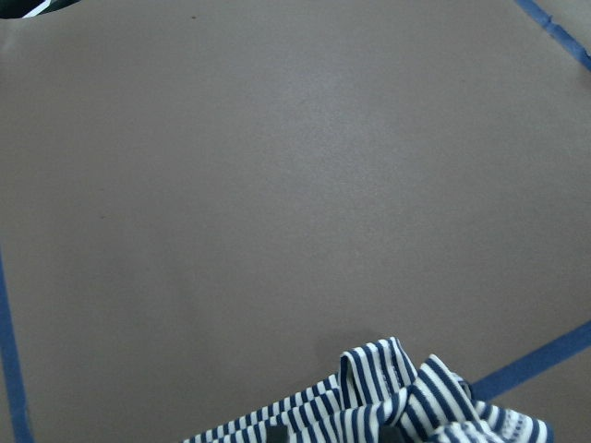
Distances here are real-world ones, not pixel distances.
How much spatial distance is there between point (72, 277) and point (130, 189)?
0.07m

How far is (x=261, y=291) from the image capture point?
24.0cm

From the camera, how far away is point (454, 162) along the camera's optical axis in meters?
0.26

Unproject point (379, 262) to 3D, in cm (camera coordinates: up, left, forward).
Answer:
(-2.4, -4.6, 23.8)

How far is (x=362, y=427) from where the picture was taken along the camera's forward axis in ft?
0.56

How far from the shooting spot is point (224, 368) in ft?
0.74

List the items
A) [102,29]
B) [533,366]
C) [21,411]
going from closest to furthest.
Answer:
[533,366] < [21,411] < [102,29]

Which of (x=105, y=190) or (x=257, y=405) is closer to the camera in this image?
(x=257, y=405)

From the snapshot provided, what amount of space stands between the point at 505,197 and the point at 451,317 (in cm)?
7.8

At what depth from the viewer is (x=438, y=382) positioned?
0.531 feet

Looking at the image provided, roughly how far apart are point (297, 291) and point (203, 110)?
149 millimetres

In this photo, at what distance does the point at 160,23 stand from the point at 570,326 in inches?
13.76

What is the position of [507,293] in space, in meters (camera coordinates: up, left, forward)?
(-0.038, -0.110, 0.223)

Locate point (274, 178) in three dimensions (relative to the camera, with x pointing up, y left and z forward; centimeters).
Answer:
(2.6, 1.4, 27.0)

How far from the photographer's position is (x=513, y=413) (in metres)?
0.16

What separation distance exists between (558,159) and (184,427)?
255mm

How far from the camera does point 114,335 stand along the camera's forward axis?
0.793ft

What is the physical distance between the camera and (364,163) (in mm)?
266

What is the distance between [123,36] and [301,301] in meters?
0.26

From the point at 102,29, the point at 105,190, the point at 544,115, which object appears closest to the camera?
the point at 544,115

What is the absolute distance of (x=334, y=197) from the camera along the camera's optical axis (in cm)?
25.9

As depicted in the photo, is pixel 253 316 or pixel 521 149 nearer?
pixel 253 316
